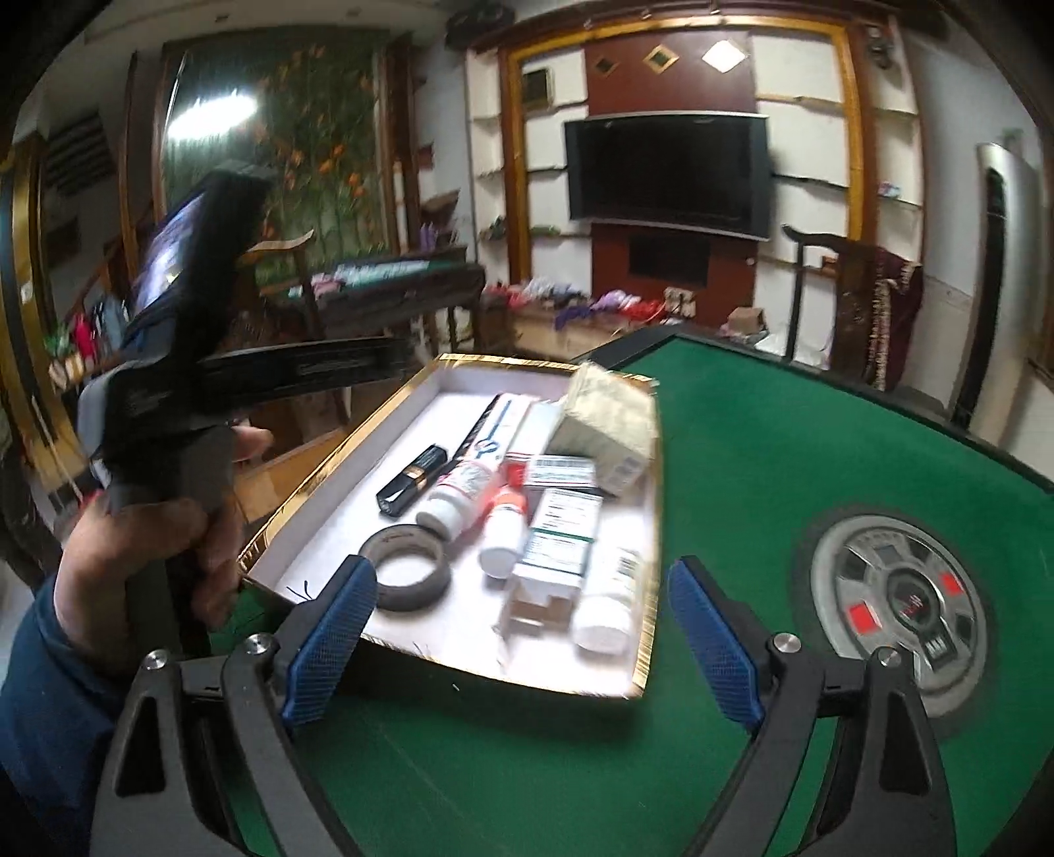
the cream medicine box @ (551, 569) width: 4 centimeters.
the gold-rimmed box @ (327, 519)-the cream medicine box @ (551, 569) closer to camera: The cream medicine box.
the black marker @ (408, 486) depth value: 29 centimeters.
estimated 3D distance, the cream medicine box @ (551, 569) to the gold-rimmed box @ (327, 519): 17 centimeters.
